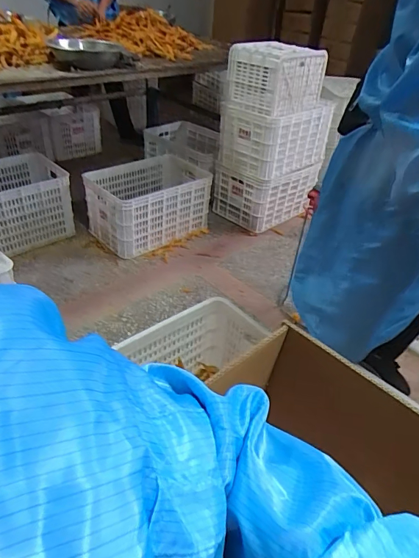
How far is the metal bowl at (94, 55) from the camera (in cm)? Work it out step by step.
Opposite edges: (49, 52), (131, 56)
Physical size ≈ 29.8 cm
Size in pixels = √((131 - 49)² + (56 - 52)²) = 82 px
Focal length ≈ 410 px
Distance from the camera = focal length · physical size / size in pixels = 410 · 29.8 / 82 = 149.0 cm
